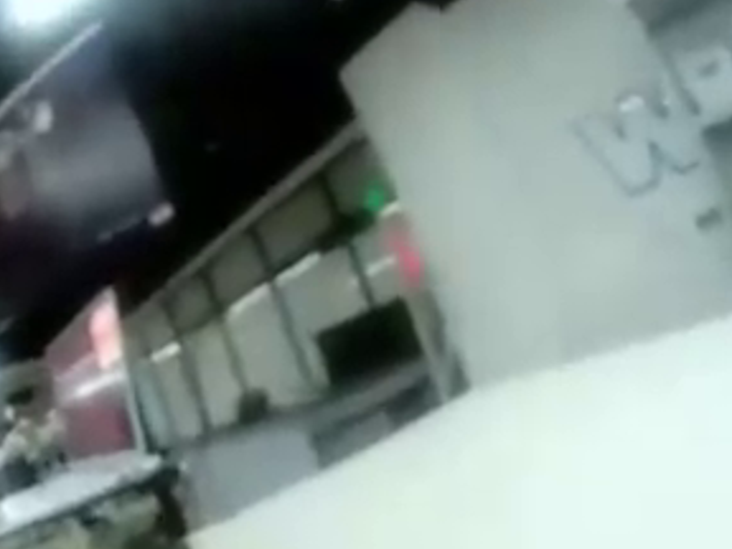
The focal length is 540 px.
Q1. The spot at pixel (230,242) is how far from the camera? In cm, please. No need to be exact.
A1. 494 centimetres

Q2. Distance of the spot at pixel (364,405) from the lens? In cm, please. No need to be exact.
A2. 261 centimetres

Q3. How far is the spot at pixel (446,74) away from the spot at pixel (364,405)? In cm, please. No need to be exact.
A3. 195 centimetres

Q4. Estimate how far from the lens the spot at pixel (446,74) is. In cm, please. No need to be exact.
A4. 305 centimetres

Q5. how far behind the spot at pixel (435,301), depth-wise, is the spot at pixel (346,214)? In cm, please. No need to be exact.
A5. 86 centimetres

